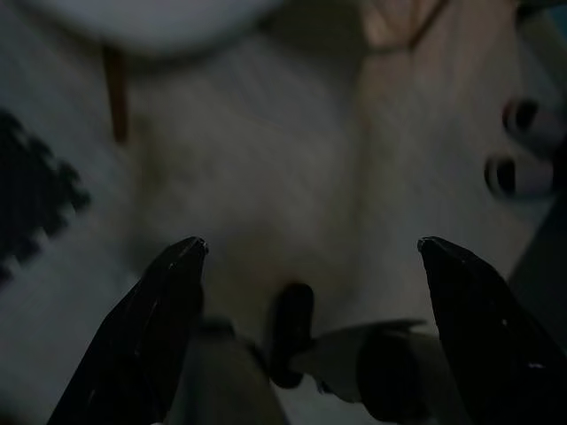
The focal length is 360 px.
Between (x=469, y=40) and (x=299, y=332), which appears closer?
(x=299, y=332)

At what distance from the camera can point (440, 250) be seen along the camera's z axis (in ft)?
0.33

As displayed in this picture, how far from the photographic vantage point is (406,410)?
0.29 meters

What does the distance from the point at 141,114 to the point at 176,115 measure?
5.5 centimetres

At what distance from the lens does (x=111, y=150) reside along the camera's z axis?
56.3 cm

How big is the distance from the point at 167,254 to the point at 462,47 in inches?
37.24

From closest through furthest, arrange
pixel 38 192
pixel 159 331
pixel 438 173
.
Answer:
pixel 159 331 < pixel 38 192 < pixel 438 173

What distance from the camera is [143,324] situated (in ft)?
0.24

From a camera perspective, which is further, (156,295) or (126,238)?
(126,238)

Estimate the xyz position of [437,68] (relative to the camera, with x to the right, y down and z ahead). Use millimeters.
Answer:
(340, -322, 813)

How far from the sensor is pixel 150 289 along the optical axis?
0.264 feet

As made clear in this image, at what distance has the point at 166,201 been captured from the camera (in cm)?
58.1

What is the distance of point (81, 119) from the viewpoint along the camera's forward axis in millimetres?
553

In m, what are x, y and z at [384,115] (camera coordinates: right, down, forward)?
(0.204, -0.200, 0.755)

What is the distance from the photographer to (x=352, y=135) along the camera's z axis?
0.73 meters

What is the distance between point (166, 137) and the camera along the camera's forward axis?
0.59m

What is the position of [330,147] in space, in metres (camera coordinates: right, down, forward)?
(0.084, -0.123, 0.702)

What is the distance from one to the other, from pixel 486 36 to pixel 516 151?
0.29 m

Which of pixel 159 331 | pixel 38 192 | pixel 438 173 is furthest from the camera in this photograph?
pixel 438 173

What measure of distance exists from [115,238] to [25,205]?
131mm

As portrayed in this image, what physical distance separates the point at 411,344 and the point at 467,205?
0.63m

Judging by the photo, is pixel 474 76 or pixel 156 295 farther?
pixel 474 76

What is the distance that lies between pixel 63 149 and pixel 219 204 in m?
0.25
